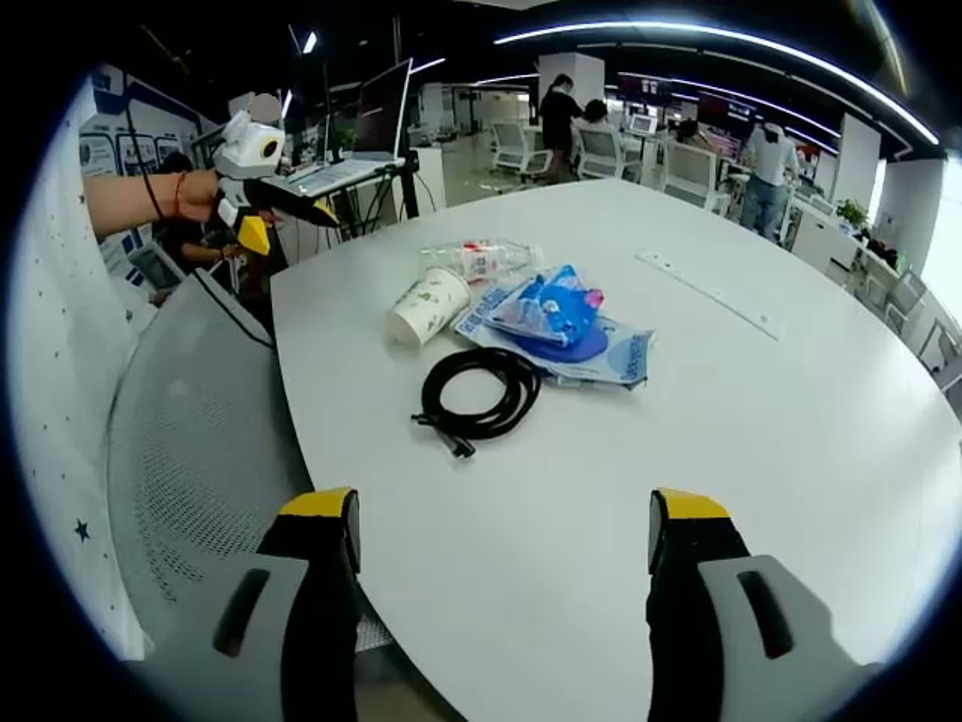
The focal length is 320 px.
Q1. To close the gap between the bottle seen at (472, 259) and the long white power strip by moving only the bottle seen at (472, 259), which way should the arm slide it in the image, right or left?
A1. Right

Q2. If sunlight bounced off a mirror at the long white power strip and landed on the cup, which way in the frame would the reflected light travel, right or left?
A2. Left

